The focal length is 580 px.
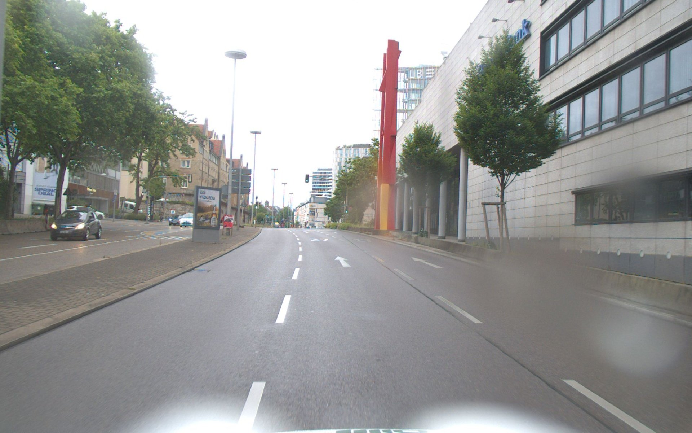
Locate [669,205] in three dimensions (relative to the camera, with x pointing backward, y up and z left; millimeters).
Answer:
(-20391, 242, -11136)

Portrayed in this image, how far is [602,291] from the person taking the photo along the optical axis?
12107mm

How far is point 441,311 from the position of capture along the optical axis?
9.65 meters

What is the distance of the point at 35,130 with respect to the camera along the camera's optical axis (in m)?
30.9

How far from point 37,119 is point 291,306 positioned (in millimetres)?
29430

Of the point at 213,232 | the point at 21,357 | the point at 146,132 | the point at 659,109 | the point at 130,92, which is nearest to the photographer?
the point at 21,357

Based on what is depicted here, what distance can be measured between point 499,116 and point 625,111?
17.0 feet

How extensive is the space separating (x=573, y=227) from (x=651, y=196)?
16.6ft

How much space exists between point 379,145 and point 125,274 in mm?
42301

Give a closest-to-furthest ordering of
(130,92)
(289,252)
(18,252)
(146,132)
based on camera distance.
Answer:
1. (18,252)
2. (289,252)
3. (130,92)
4. (146,132)

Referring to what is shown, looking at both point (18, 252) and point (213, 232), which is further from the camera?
point (213, 232)

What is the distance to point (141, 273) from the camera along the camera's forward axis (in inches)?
549

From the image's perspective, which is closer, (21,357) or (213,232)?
(21,357)

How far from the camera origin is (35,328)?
742 centimetres

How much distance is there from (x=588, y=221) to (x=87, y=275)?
19155 millimetres

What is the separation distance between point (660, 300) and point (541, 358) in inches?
193

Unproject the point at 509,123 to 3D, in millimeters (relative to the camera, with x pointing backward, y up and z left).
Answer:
(-20830, 3063, -5644)

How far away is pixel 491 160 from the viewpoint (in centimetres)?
2188

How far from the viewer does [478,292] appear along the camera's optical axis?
12.4 metres

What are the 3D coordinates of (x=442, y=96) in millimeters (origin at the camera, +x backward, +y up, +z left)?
(-53132, 10129, -8320)

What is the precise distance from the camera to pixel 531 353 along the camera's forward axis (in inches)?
262

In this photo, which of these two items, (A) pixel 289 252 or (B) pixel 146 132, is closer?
(A) pixel 289 252

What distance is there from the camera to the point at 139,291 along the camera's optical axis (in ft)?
37.0
